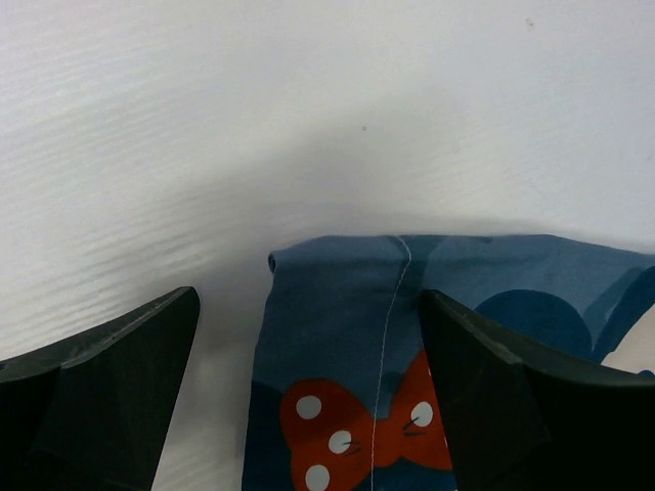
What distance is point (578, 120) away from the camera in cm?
18.7

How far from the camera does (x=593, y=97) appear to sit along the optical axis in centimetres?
18.9

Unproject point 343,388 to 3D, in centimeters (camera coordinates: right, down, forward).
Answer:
(0.8, 5.3, 15.6)

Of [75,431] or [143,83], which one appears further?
[143,83]

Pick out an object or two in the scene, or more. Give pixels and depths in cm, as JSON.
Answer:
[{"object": "cloth", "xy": [338, 307], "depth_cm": 15.5}]

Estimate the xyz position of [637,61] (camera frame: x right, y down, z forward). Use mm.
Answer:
(155, -94, 195)

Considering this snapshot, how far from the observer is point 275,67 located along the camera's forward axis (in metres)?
0.16

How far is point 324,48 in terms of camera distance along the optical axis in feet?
0.53

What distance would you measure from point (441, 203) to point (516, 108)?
0.06 meters

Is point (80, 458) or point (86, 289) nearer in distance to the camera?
point (80, 458)

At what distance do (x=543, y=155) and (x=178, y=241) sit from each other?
0.538ft

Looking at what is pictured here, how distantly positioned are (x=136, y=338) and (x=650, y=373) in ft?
0.76

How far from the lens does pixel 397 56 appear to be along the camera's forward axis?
167 millimetres

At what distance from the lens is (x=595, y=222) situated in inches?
7.44

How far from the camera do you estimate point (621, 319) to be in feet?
0.60

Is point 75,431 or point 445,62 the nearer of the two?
point 75,431

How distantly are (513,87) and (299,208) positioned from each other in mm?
113

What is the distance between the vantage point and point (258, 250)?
155mm
